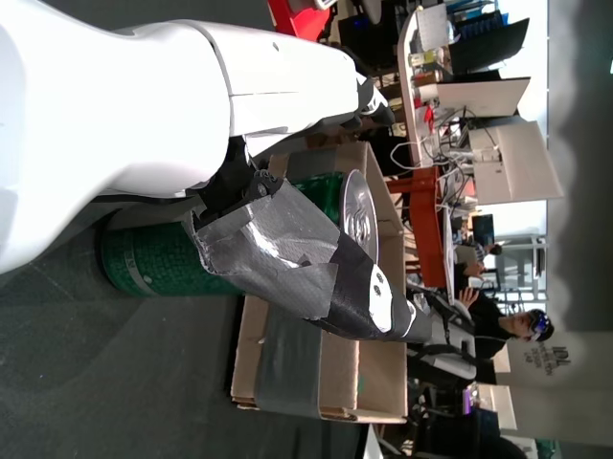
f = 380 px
- Is the spot at pixel (x=424, y=205) nearer than 90cm to the camera or not? (Y/N)
- N.
- Is the spot at pixel (x=493, y=186) nearer than 290cm to the camera or not? (Y/N)
- Y.
- Is the spot at pixel (x=280, y=324) nearer than 10cm to the camera or not? (Y/N)
- N.
- Is the spot at pixel (x=110, y=425) nearer than 10cm to the camera or not? (Y/N)
- N.
- Is the spot at pixel (x=349, y=398) nearer than 10cm to the camera or not? (Y/N)
- N.
- Is the spot at pixel (x=250, y=379) nearer than 10cm to the camera or not? (Y/N)
- N.
